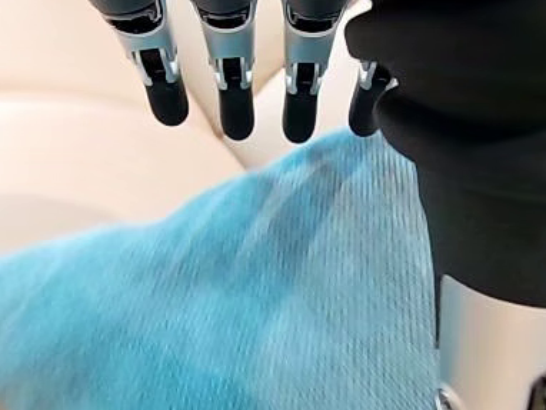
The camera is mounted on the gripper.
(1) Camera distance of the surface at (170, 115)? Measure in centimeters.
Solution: 16.4 centimeters.
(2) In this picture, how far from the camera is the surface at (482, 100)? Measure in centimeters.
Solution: 5.5 centimeters.
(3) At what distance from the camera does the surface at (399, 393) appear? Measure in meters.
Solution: 0.131 meters.
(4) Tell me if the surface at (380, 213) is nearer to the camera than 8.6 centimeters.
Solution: No.
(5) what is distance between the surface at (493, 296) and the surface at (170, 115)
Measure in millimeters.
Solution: 128 millimeters.
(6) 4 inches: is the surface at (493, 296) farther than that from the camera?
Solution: No.
